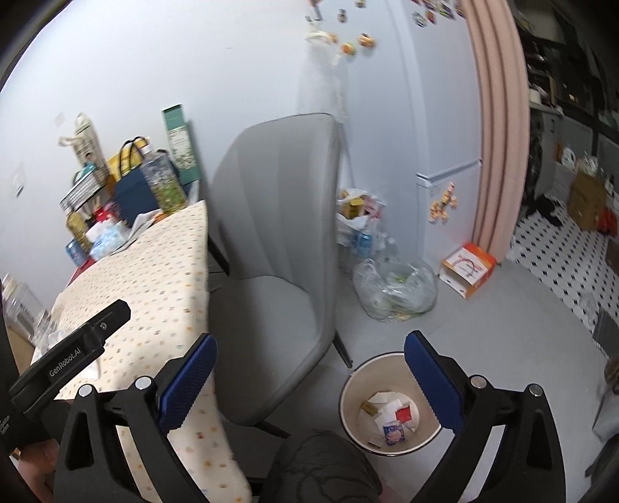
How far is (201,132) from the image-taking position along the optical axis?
0.869 m

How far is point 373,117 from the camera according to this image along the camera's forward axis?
0.821m

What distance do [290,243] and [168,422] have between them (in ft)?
1.933

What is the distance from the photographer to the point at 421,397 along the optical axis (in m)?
0.550

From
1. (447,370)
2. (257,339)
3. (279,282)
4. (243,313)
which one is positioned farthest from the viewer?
(279,282)

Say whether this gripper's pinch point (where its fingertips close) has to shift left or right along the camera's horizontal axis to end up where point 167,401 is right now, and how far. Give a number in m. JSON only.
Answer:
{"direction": "left", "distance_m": 0.048}

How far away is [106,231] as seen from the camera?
0.551m

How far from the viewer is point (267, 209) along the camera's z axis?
644 millimetres

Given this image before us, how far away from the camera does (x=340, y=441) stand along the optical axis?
333mm

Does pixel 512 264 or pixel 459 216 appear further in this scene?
pixel 512 264

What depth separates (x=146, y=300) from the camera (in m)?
0.337

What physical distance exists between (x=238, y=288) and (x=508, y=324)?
1.200 meters

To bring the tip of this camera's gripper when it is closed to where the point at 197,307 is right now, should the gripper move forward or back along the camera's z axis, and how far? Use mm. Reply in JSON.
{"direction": "forward", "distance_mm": 196}

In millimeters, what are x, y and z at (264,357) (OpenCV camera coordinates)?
(-111, 229, 554)

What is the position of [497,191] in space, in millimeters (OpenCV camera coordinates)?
(899, -351, 830)

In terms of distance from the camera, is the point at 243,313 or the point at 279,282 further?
the point at 279,282

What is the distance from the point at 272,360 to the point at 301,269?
0.256 m

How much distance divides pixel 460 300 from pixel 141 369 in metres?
1.232

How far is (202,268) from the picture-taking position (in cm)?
40.3

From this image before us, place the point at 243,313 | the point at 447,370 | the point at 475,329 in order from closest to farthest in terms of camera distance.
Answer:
the point at 447,370, the point at 243,313, the point at 475,329

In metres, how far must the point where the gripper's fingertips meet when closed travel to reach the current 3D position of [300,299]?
0.549

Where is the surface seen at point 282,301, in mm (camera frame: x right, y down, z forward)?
(-77, 107, 682)

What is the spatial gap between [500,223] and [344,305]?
0.921 meters

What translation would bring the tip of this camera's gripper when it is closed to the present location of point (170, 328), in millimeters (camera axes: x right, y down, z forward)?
(-190, 50, 145)

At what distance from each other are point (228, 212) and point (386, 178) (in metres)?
0.694

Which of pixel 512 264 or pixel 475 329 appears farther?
pixel 512 264

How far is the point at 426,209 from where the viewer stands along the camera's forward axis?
33.04 inches
